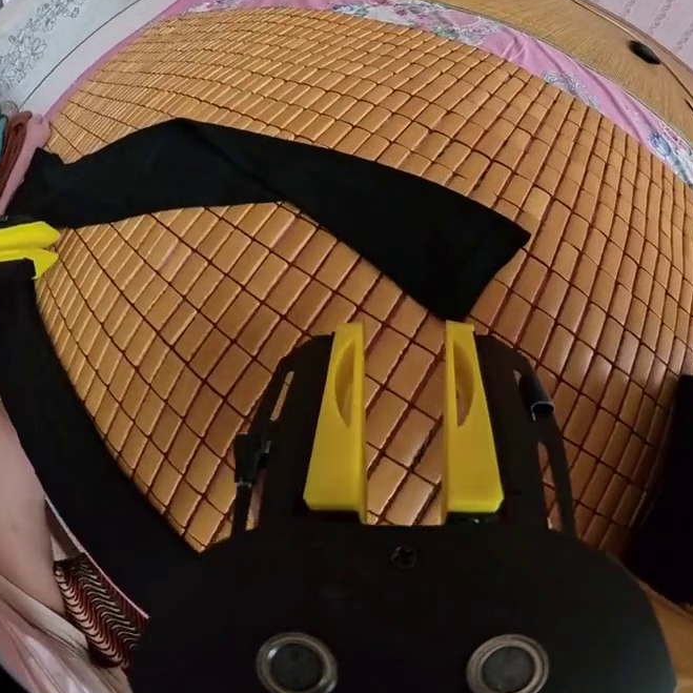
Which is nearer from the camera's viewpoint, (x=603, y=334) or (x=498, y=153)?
(x=603, y=334)

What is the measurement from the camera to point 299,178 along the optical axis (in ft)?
0.857

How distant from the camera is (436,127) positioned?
0.250 metres

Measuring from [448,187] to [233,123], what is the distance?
0.276 m

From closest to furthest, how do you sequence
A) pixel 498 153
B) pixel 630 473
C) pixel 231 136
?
pixel 630 473 → pixel 498 153 → pixel 231 136

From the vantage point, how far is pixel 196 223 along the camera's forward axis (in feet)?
0.889

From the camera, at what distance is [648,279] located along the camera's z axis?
0.193m

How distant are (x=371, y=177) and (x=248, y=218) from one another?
12.5 centimetres

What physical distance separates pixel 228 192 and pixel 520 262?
29.4cm

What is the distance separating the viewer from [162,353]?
24.9 cm

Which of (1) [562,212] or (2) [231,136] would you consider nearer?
(1) [562,212]

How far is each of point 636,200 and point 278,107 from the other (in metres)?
0.460

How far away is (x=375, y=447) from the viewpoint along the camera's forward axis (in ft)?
0.687

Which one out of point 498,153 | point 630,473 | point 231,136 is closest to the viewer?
point 630,473

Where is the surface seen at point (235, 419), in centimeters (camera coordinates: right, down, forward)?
(-9.1, 5.8, 22.9)

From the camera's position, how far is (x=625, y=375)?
18.6 centimetres

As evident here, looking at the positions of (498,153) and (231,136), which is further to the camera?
(231,136)

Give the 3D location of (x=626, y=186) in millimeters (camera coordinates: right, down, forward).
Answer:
(331, -194, 211)

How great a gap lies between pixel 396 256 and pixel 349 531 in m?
0.217

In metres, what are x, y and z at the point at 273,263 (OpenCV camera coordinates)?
(-0.066, -0.071, 0.251)

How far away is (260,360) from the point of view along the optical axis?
0.237 meters

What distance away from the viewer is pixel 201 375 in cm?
24.0

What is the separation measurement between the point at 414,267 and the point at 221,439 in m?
0.211
